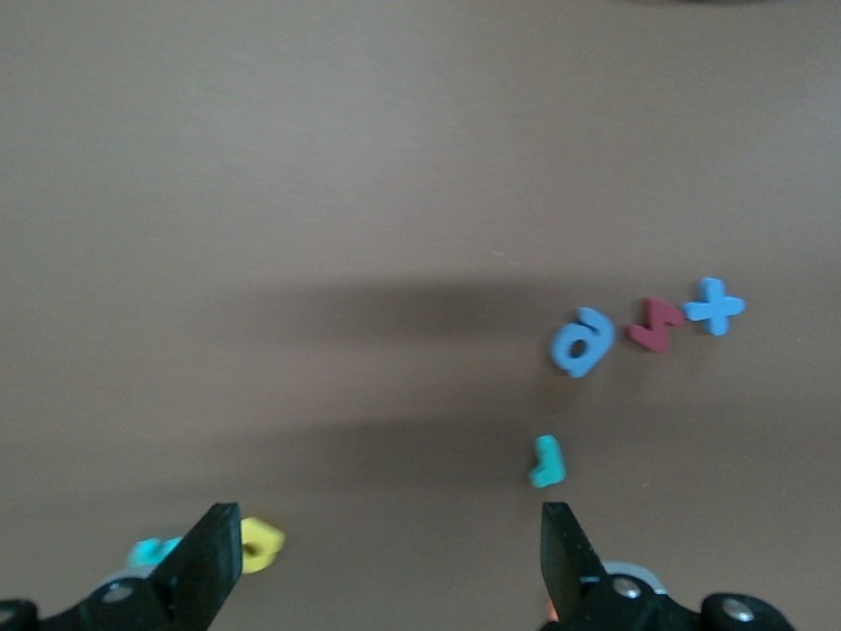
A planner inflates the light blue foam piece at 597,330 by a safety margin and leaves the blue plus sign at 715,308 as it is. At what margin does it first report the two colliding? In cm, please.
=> 3.9 centimetres
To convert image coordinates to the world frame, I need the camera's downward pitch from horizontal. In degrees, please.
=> 79 degrees
